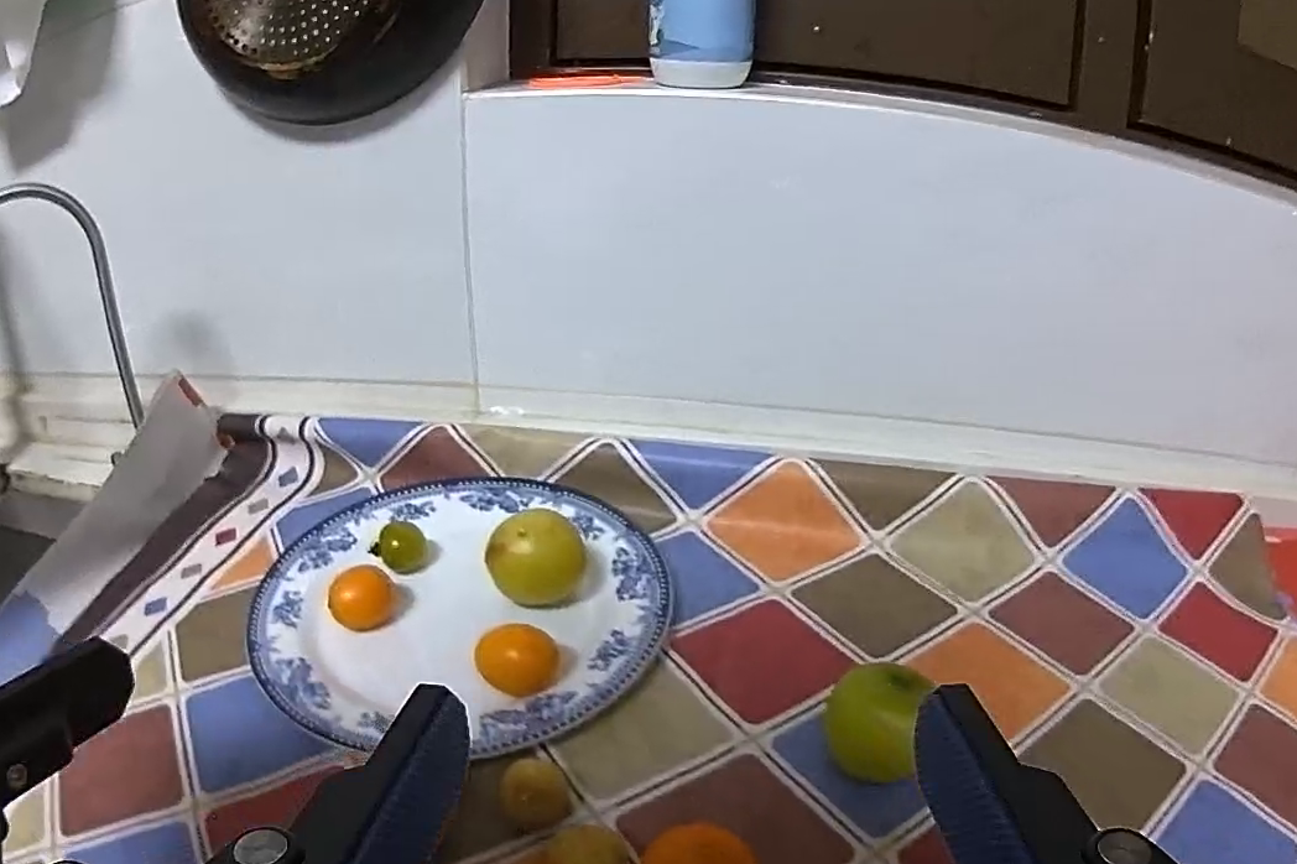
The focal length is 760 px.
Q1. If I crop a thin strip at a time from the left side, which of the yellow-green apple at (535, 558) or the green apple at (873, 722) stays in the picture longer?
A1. the green apple

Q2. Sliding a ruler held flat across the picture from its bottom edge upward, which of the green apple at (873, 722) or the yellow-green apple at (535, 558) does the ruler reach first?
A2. the green apple

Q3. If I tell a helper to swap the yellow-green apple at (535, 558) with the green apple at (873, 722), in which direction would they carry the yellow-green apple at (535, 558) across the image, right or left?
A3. right

